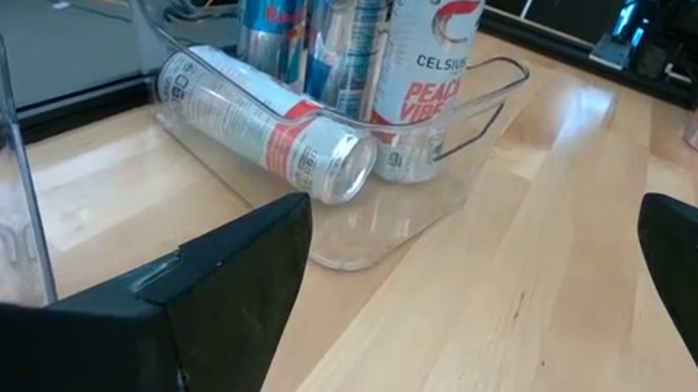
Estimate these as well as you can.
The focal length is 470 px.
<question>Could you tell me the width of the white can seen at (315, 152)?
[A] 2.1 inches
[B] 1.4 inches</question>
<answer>A</answer>
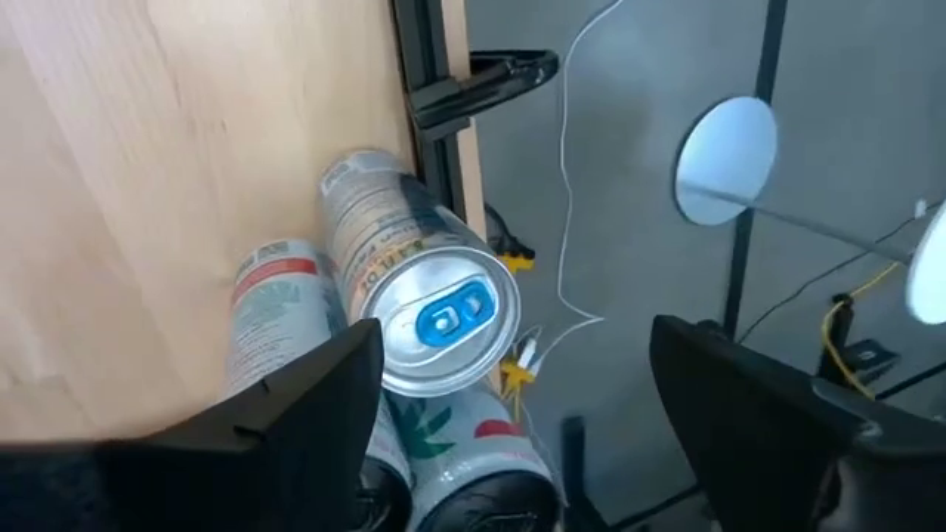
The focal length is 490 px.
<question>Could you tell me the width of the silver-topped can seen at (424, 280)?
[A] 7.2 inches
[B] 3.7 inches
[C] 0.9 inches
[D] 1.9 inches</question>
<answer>D</answer>
